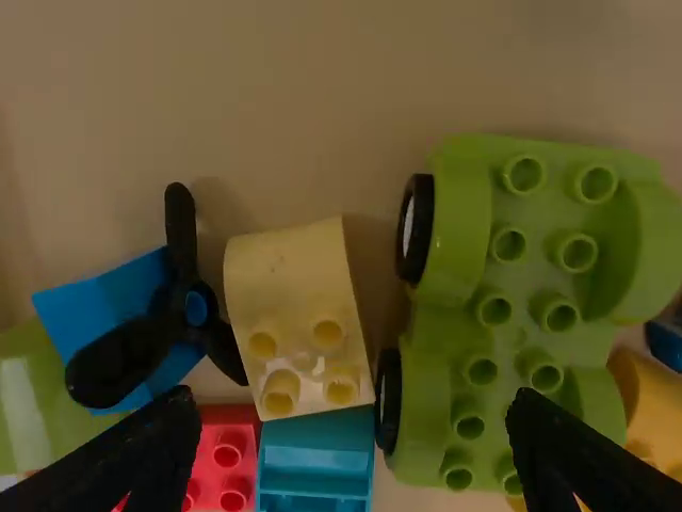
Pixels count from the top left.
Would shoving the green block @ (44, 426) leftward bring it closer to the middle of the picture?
no

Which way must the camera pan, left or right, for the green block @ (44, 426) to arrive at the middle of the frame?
left

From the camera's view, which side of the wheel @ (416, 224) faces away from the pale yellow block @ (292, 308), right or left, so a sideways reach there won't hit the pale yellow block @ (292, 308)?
right

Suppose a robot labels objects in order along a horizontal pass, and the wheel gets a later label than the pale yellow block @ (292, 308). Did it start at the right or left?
left

